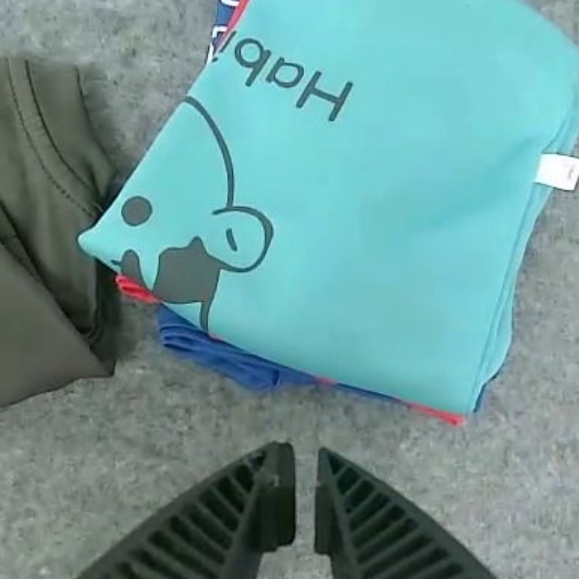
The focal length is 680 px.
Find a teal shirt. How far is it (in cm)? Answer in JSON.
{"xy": [359, 190], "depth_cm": 23.9}
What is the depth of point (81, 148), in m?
0.28
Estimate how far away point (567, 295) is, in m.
0.33
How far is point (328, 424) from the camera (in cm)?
29.3
